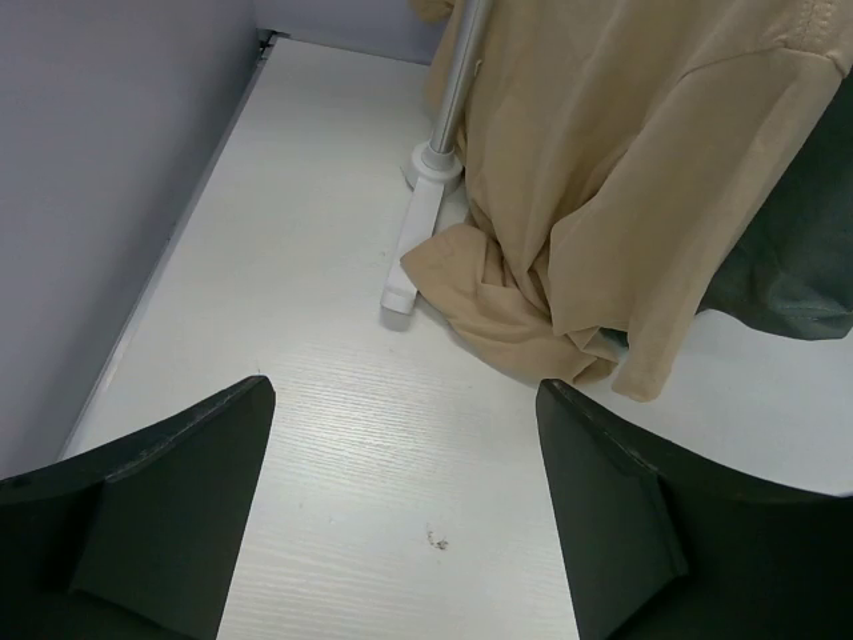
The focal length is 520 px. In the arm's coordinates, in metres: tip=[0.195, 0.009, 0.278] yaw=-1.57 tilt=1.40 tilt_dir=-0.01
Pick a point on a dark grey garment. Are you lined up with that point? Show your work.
Dark grey garment: at (783, 280)
Where the gripper would land if lowered straight down: (376, 533)
Gap right in the picture ≈ 0.188 m
Gap up in the picture ≈ 0.088 m
Picture right, in the arm's axes = (cos(yaw), sin(yaw)) = (cos(-1.57), sin(-1.57)) = (0.001, -1.000)
Picture up, in the arm's axes = (-sin(yaw), cos(yaw)) = (1.000, 0.001)
Move = gap right · picture right + gap up · picture up = 0.188 · (0.001, -1.000) + 0.088 · (1.000, 0.001) = (0.088, -0.188) m
New position = tip + move = (0.195, 0.009) + (0.088, -0.188) = (0.283, -0.179) m
Distance to move = √(0.088² + (-0.188)²) = 0.208 m
Lined up (within 0.02 m)? 0.208 ≥ 0.02, so no
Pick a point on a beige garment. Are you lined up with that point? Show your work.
Beige garment: at (623, 210)
Where the gripper would land if lowered straight down: (376, 533)
Gap right in the picture ≈ 0.121 m
Gap up in the picture ≈ 0.138 m
Picture right, in the arm's axes = (cos(yaw), sin(yaw)) = (cos(-1.57), sin(-1.57)) = (0.001, -1.000)
Picture up, in the arm's axes = (-sin(yaw), cos(yaw)) = (1.000, 0.001)
Move = gap right · picture right + gap up · picture up = 0.121 · (0.001, -1.000) + 0.138 · (1.000, 0.001) = (0.138, -0.121) m
New position = tip + move = (0.195, 0.009) + (0.138, -0.121) = (0.333, -0.112) m
Distance to move = √(0.138² + (-0.121)²) = 0.184 m
Lined up (within 0.02 m)? 0.184 ≥ 0.02, so no
